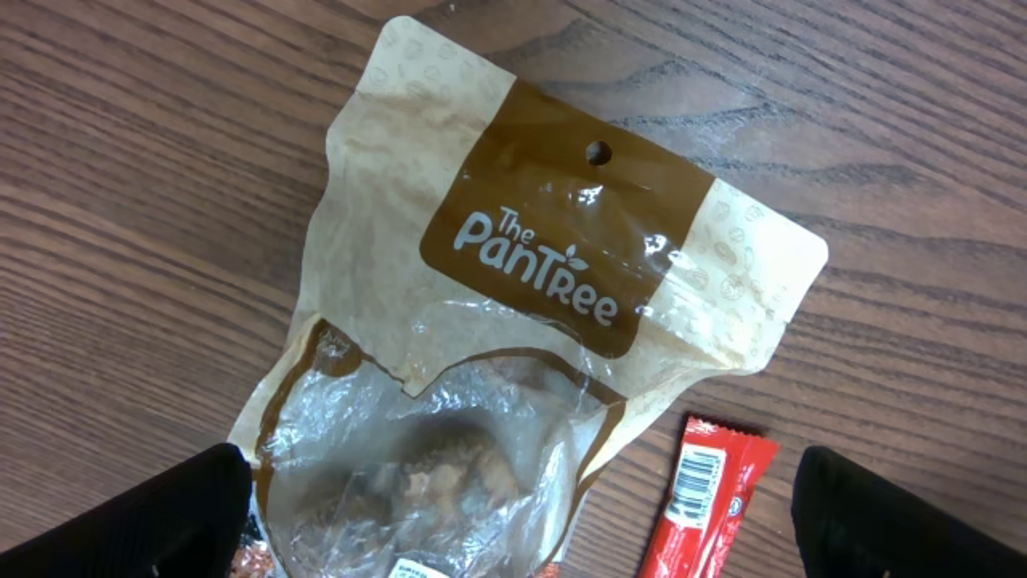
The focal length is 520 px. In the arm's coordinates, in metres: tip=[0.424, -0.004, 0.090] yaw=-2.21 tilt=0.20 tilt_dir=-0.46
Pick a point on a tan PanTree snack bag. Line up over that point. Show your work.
Tan PanTree snack bag: at (548, 275)
Where the gripper would land: (519, 344)
Error right in the image ≈ 0.008 m
Error up in the image ≈ 0.022 m
Image right, in the arm's axes = (cos(yaw), sin(yaw)) = (cos(-2.21), sin(-2.21)) = (-0.597, -0.803)
Image up, in the arm's axes = (-sin(yaw), cos(yaw)) = (0.803, -0.597)
Move = error right * image right + error up * image up = 0.008 * (-0.597, -0.803) + 0.022 * (0.803, -0.597) = (0.013, -0.020) m
Goal = tip + move = (0.424, -0.004) + (0.013, -0.020) = (0.437, -0.024) m
Distance to move = sqrt(0.013^2 + (-0.020)^2) = 0.024 m
Already lined up (within 0.02 m)? 0.024 >= 0.02, so no
